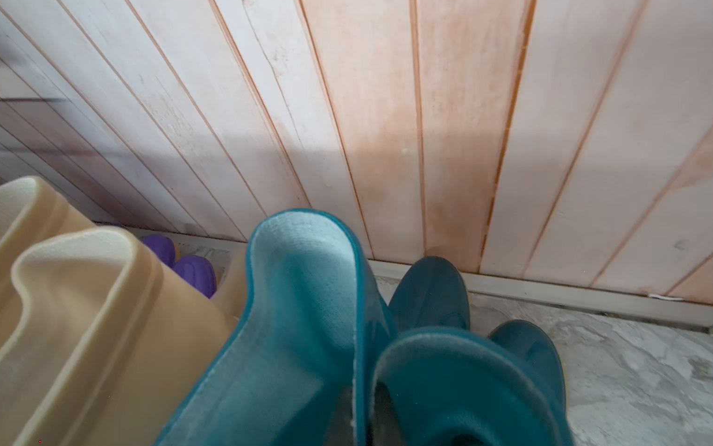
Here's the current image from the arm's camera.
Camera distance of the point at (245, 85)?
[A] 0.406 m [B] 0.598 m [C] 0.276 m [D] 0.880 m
C
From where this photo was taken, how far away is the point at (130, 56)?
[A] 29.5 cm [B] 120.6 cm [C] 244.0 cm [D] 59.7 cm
A
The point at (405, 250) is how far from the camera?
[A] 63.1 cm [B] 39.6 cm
B
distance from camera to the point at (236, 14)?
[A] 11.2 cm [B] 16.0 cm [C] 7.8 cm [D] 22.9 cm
D
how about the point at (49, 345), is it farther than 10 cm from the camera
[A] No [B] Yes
B
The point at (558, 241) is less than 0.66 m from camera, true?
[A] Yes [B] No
A
